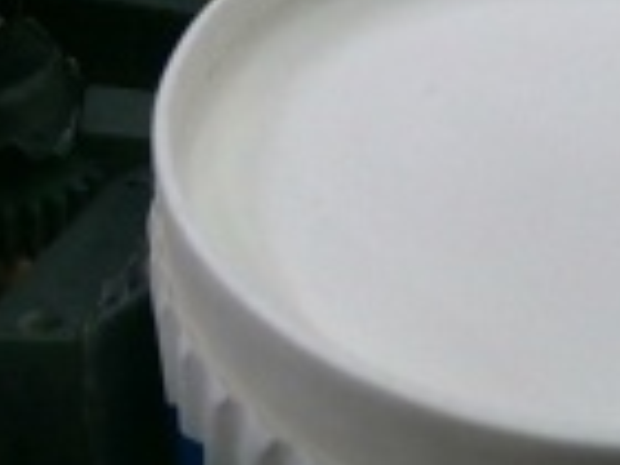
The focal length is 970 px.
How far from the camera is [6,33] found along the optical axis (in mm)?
129

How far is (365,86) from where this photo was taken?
0.072 metres

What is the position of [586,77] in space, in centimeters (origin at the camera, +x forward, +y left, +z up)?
(7.1, -2.1, 1.2)

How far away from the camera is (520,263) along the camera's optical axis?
5.9 centimetres

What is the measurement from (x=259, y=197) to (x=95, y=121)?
68 mm

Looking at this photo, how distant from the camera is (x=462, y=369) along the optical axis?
53 mm

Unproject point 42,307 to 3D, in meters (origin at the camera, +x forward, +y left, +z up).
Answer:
(0.074, 0.019, -0.005)

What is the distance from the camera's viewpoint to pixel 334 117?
70mm

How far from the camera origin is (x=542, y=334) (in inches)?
2.15

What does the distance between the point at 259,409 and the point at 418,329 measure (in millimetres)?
10

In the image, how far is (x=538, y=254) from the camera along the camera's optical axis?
5.9 cm

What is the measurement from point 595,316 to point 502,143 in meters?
0.016

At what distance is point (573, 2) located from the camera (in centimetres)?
7.8

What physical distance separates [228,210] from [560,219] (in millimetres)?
21

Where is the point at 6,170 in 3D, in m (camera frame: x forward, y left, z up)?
(0.123, 0.036, 0.008)

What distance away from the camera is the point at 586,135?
2.60 inches
